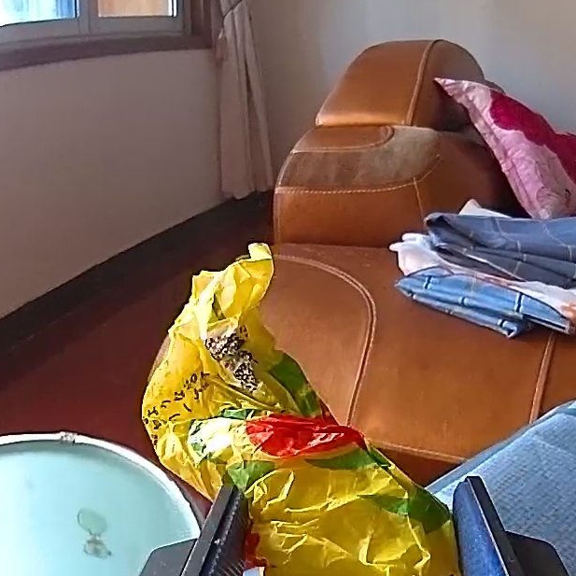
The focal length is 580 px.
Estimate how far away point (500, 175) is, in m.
1.33
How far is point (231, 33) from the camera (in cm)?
219.3
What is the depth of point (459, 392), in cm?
77.5
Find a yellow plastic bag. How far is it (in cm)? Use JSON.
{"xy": [354, 545], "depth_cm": 10.9}
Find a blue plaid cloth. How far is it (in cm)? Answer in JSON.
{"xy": [489, 305], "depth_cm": 83.4}
